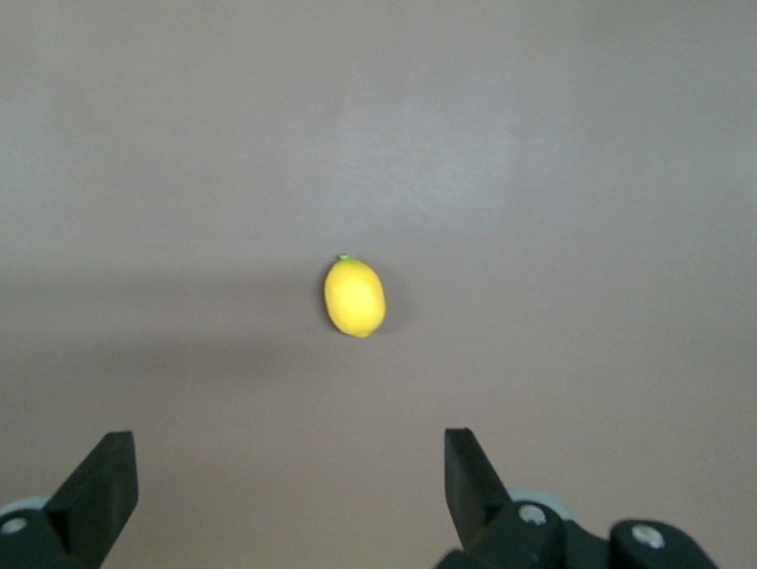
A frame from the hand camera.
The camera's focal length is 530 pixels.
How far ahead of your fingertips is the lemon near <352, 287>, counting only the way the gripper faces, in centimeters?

38.6

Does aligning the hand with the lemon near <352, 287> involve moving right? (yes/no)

Yes.

